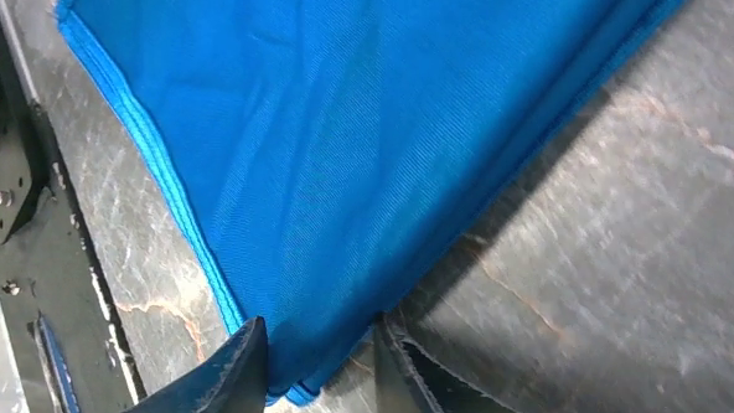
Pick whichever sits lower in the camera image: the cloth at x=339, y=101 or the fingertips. The fingertips.
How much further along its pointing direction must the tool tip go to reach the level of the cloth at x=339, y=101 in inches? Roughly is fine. 2 inches.
